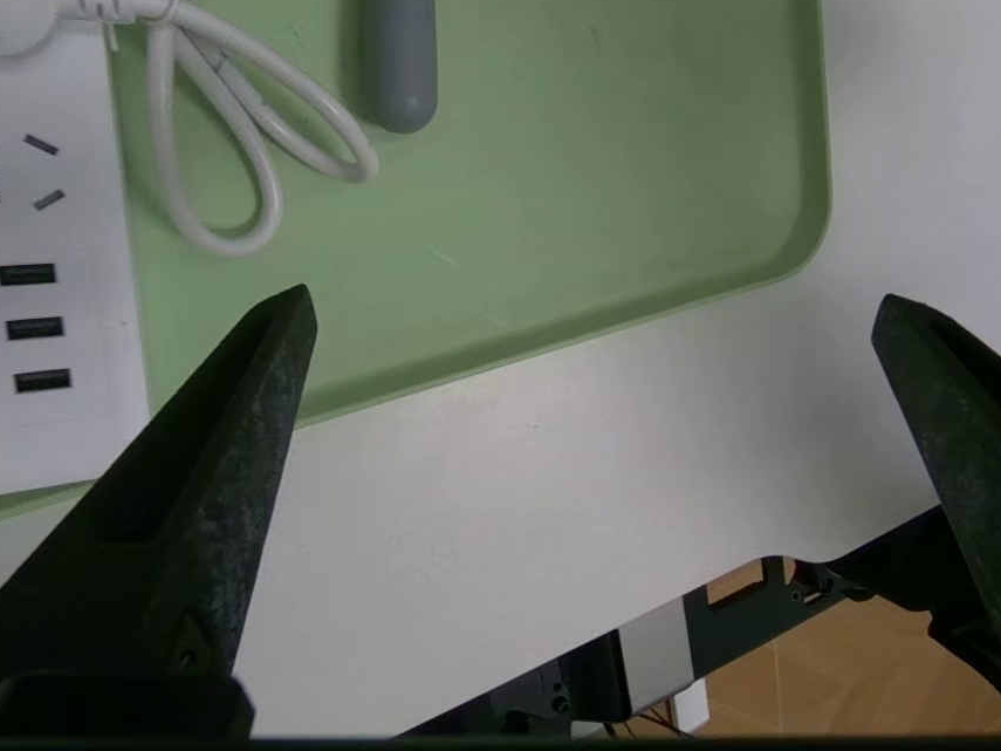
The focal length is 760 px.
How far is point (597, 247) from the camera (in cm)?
30.4
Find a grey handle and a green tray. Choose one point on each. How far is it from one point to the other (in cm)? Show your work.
Grey handle: pixel (412, 93), depth ≈ 23.8 cm
Green tray: pixel (600, 196), depth ≈ 30.0 cm
Difference across the image ≈ 6.8 cm
Depth difference = 30.0 − 23.8 = 6.2 cm
Distance = √(difference across the image² + depth difference²) = √(6.8² + 6.2²) = 9.2 cm
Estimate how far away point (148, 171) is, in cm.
22.5
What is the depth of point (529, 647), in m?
0.324
